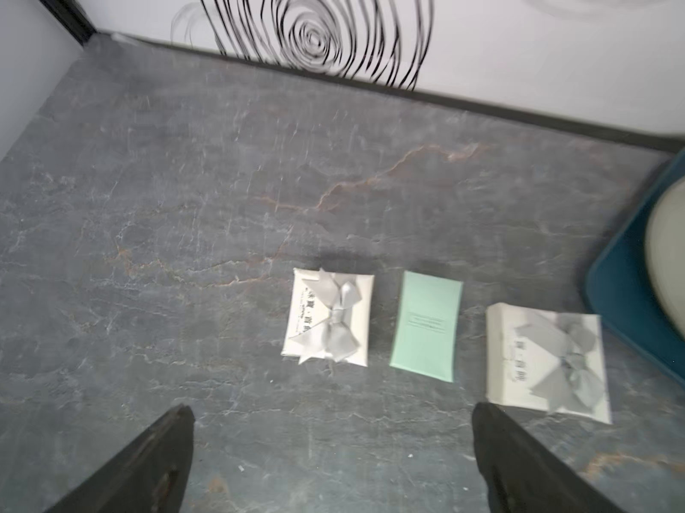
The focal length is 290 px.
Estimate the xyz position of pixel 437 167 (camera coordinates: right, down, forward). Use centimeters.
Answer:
(10.6, -9.4, 32.6)

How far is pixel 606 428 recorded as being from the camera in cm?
24.0

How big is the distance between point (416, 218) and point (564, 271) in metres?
0.14

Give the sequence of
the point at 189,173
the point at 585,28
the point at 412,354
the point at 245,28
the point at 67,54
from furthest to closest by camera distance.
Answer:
the point at 67,54
the point at 245,28
the point at 189,173
the point at 585,28
the point at 412,354

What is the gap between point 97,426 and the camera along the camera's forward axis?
278 millimetres

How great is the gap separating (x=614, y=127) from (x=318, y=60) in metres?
0.37

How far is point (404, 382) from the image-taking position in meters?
0.26

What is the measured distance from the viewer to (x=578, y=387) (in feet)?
0.71

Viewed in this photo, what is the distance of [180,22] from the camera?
426mm

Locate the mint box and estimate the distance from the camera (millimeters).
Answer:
(425, 326), 249 millimeters

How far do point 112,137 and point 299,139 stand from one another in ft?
0.88

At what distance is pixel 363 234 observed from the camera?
1.020 ft

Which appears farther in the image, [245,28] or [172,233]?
[245,28]

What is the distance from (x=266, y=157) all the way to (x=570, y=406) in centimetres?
36.7

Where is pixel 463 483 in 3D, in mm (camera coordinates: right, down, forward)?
(99, 173, 238)

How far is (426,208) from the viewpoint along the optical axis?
31.3 cm

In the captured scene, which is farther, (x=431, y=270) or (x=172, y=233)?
(x=172, y=233)

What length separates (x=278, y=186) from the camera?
1.112 feet
